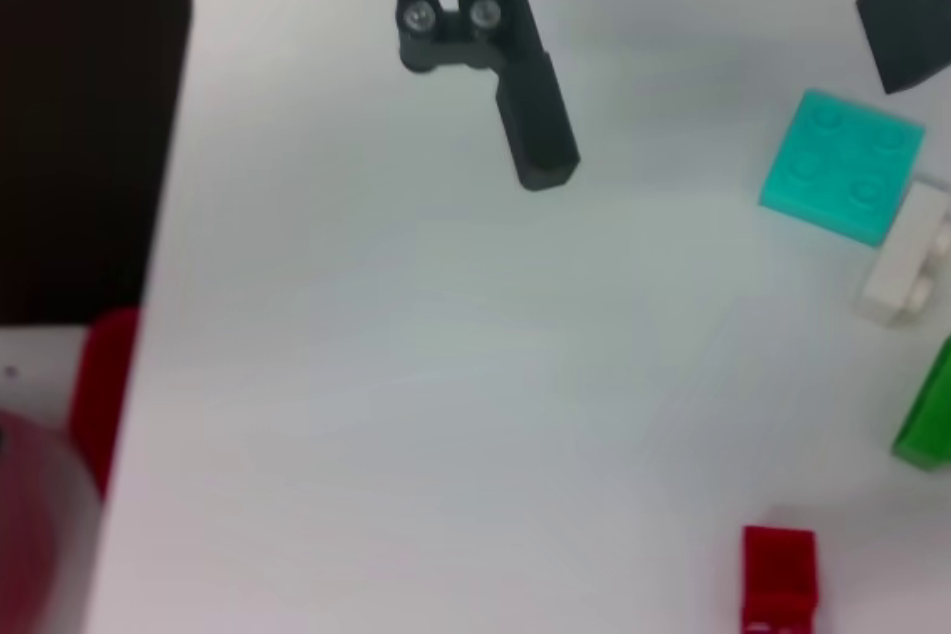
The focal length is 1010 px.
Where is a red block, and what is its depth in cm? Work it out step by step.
Pixel: (776, 574)
Endpoints: (742, 579), (817, 579)
Size in the image = 817 - 742 = 75 px
Physical size ≈ 1.6 cm
Depth = focal length · physical size / size in the image = 1010 · 1.6 / 75 = 21.5 cm
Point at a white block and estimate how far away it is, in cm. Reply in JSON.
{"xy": [908, 260], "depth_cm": 24.4}
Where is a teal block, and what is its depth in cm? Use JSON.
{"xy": [843, 166], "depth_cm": 25.6}
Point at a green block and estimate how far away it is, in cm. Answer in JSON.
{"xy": [946, 395], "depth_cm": 22.9}
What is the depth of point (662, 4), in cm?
29.0
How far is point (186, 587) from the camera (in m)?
0.244
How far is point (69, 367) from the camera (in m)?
0.752
